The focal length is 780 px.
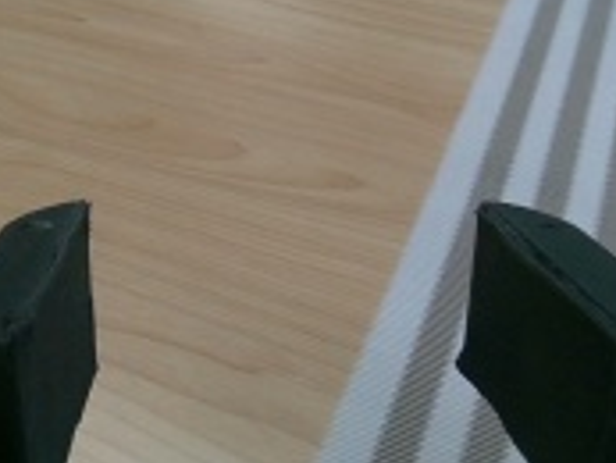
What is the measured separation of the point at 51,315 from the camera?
78 mm

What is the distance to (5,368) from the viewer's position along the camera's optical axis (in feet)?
0.221

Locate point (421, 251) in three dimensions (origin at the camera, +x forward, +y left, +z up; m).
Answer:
(0.279, -0.039, -0.007)

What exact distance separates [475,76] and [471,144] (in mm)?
48

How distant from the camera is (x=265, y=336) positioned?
0.825 ft

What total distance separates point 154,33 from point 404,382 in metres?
0.219

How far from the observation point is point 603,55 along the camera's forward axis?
1.208ft

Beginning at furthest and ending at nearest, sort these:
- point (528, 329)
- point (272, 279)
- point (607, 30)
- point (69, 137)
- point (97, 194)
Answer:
point (607, 30) → point (69, 137) → point (97, 194) → point (272, 279) → point (528, 329)

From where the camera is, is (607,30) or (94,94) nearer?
(94,94)

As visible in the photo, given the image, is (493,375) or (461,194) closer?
(493,375)

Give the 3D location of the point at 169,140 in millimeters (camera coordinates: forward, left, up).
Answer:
(316, 58, 38)

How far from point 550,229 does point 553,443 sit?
25 millimetres

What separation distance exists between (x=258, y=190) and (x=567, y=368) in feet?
0.733

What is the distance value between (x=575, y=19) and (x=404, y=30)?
0.274 feet

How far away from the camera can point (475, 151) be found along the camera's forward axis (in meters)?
0.318

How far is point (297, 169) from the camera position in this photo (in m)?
0.308

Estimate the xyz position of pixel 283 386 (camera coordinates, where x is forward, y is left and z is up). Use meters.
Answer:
(0.239, 0.008, -0.047)

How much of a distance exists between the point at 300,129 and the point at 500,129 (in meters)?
0.082

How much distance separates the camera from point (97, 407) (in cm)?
23.0

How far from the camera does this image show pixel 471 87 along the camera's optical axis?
1.142 ft

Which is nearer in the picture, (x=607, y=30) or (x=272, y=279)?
(x=272, y=279)

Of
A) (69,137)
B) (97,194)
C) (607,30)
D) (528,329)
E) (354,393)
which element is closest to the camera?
(528,329)

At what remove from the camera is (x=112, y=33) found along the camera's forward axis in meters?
0.370
